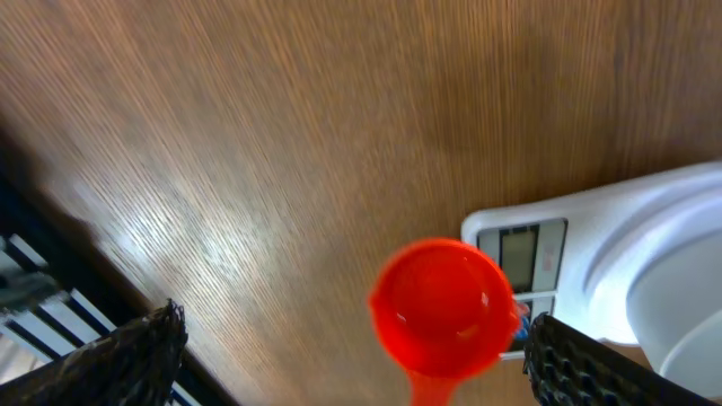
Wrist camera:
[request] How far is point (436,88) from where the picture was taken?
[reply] 191 millimetres
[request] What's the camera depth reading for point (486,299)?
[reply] 154 millimetres
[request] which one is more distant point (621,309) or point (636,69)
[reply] point (621,309)
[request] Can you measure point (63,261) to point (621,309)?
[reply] 356 millimetres
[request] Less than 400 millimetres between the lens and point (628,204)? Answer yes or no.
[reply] yes
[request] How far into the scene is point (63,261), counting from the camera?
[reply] 205 millimetres
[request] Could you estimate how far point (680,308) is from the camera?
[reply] 201 millimetres
